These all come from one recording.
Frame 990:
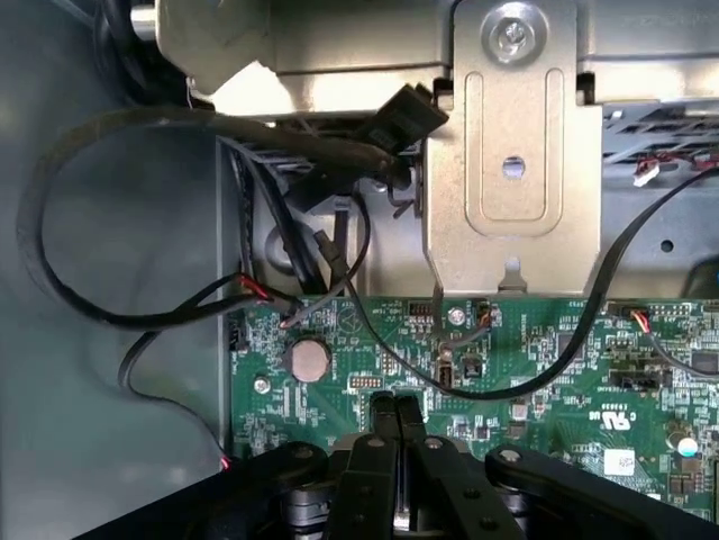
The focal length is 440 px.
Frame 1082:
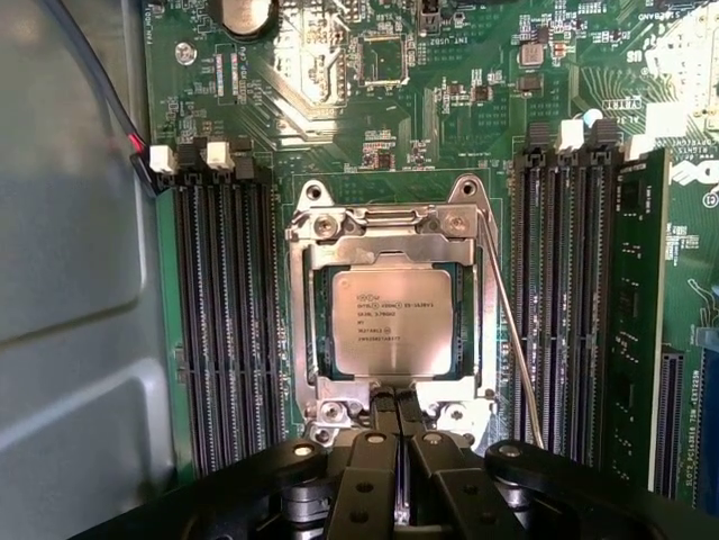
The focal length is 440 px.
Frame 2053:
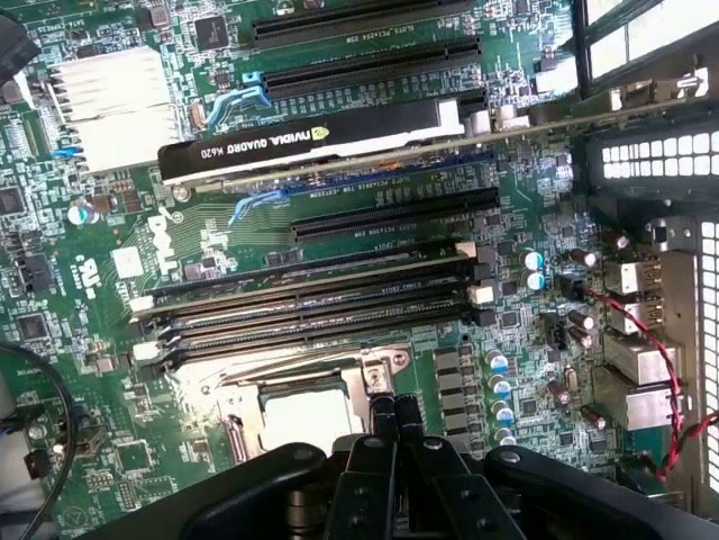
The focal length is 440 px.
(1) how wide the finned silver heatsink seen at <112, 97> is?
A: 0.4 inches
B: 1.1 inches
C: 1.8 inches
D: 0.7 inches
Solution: C
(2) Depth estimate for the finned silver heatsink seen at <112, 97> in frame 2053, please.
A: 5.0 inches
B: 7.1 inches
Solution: B
